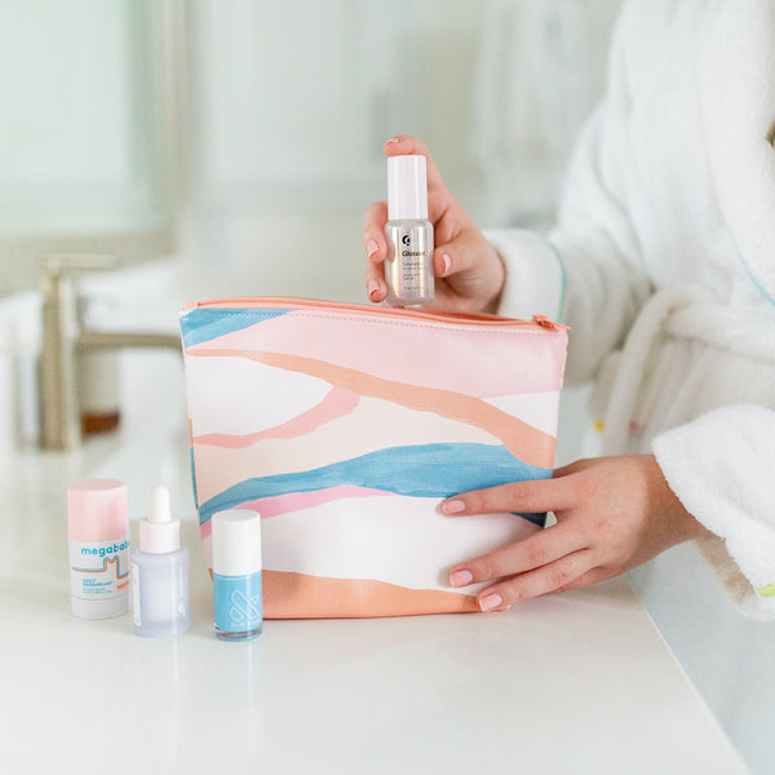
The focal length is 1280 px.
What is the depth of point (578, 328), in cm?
104.0
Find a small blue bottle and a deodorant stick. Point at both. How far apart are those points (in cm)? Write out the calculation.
Small blue bottle: pixel (237, 575), depth ≈ 73.0 cm
Deodorant stick: pixel (98, 548), depth ≈ 76.9 cm
Difference in the image plane ≈ 8.8 cm
Depth difference = 76.9 - 73.0 = 3.9 cm
Distance = √(difference in the image plane² + depth difference²) = √(8.8² + 3.9²) = 9.6 cm
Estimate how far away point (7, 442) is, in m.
1.210
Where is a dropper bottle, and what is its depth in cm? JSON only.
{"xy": [160, 572], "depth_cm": 73.6}
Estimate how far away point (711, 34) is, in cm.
90.8
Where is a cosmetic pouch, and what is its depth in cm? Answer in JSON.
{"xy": [367, 442], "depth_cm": 76.0}
